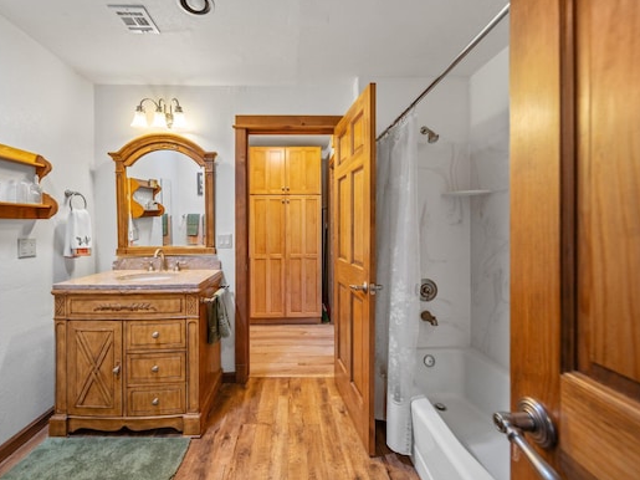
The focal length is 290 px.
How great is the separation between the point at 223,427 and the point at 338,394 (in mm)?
868

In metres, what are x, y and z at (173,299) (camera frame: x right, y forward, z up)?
(-0.90, 1.70, -0.35)

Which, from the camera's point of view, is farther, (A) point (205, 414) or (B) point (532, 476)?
(A) point (205, 414)

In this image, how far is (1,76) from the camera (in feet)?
4.66

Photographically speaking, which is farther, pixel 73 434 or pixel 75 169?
pixel 75 169

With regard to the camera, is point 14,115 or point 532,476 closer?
point 532,476

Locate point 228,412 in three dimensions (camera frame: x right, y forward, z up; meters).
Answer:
(-0.64, 1.99, -1.17)

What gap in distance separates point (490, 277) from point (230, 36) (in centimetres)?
223

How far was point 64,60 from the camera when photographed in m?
1.84

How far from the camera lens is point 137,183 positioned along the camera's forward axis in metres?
2.27

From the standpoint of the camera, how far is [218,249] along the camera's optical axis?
2366 millimetres

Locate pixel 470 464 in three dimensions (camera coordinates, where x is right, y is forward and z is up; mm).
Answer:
(575, 1254, -875)

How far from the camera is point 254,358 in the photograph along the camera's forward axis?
282 cm

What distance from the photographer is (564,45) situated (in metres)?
0.49

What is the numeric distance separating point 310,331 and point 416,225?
2350mm

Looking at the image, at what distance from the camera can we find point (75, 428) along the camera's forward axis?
1640 millimetres

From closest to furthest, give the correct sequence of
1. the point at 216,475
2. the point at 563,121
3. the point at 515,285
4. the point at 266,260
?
the point at 563,121, the point at 515,285, the point at 216,475, the point at 266,260

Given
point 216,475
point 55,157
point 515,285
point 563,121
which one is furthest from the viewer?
point 55,157

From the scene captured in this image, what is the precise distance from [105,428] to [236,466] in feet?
2.78

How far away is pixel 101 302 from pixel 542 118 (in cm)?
208

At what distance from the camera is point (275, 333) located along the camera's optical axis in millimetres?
3462

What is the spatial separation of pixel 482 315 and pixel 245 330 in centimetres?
174

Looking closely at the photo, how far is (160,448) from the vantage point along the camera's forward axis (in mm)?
1621
